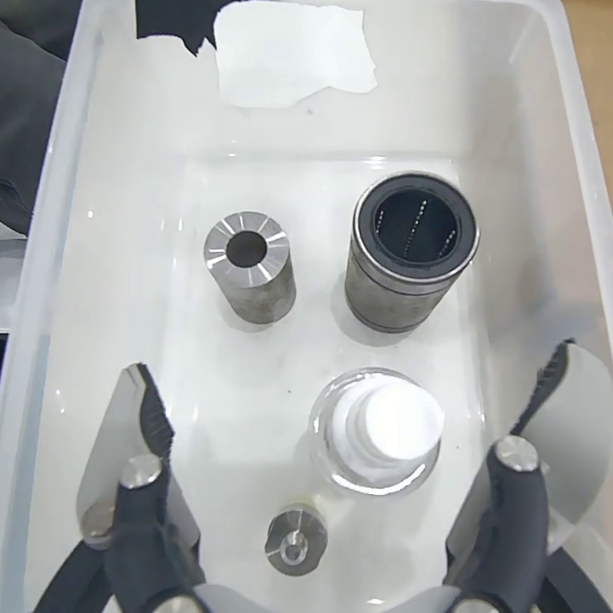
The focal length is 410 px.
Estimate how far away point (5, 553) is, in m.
0.106
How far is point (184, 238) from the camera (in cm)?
23.5
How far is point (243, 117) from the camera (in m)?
0.222
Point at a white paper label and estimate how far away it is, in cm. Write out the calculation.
Position in the image: (290, 59)
Edge pixels: (216, 58), (368, 48)
Apparent size = √((368 - 216)² + (58 - 48)²) = 152 px
True size ≈ 7.2 cm
Distance = focal length · true size / apparent size = 410 · 7.2 / 152 = 19.4 cm
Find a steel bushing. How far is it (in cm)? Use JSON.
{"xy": [249, 265], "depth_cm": 18.6}
